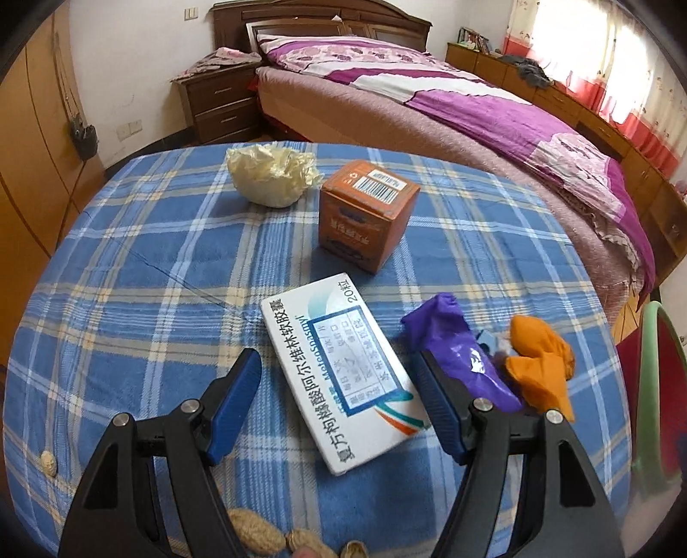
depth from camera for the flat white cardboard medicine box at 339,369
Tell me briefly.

Depth: 4.3 in.

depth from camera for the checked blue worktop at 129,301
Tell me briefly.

Depth: 5.4 in.

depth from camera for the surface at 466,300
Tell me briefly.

Depth: 6.3 in.

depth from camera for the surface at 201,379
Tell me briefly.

Depth: 4.6 in.

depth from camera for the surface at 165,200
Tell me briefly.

Depth: 7.8 in.

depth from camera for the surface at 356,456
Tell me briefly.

Depth: 3.5 in.

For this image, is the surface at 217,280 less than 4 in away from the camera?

no

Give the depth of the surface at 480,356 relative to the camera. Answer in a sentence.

That's 4.4 in.

